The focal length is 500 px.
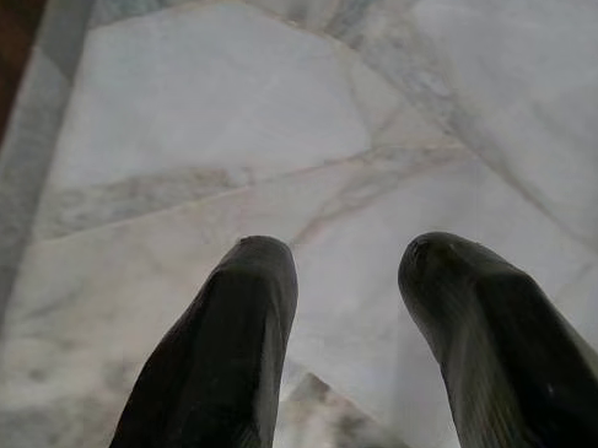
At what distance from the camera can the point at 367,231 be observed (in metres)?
0.690

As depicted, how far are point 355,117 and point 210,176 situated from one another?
0.229 meters

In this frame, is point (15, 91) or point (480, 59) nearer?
point (15, 91)

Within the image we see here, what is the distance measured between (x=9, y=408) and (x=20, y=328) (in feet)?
0.340

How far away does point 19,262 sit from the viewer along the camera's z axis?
2.335 ft

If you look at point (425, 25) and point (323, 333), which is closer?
point (323, 333)

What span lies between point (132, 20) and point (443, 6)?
51.1 cm

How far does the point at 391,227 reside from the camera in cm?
68.9

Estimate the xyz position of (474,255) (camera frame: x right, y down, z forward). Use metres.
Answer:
(0.029, 0.005, 0.080)

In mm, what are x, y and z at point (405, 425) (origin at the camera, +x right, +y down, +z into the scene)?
(138, 260, 630)

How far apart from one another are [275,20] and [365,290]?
0.455 metres

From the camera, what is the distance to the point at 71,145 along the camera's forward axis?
2.473ft

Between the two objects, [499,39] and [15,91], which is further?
[499,39]

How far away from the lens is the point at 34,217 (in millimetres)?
727

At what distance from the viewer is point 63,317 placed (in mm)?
692

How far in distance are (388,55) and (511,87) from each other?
203mm

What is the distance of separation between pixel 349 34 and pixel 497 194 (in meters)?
0.336

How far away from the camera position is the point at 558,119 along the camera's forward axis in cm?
76.6

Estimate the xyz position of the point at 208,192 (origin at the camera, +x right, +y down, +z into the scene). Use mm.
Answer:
(-129, -45, 719)

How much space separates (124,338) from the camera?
680 mm

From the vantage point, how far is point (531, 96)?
77.0 centimetres
